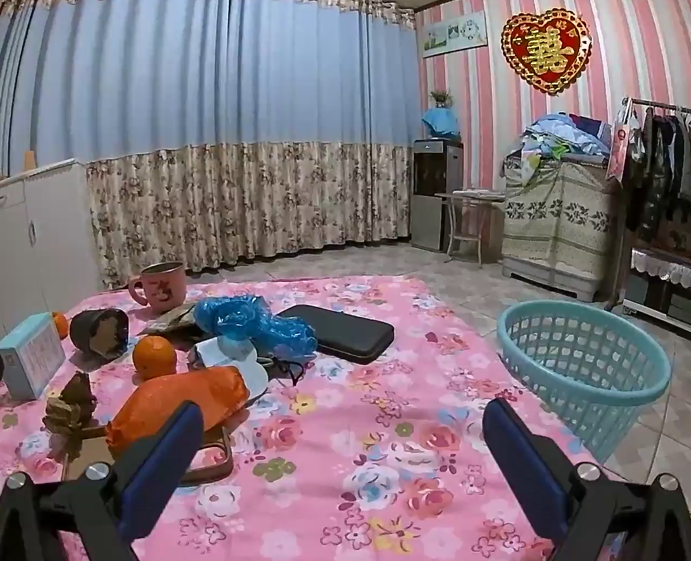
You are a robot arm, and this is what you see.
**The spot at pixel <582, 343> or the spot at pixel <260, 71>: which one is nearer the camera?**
spot at pixel <582, 343>

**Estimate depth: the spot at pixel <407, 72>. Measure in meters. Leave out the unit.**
2.91

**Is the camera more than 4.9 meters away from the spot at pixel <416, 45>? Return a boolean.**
False

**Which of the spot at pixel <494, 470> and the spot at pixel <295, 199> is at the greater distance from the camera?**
spot at pixel <295, 199>

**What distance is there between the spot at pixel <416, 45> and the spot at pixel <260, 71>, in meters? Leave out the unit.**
1.79

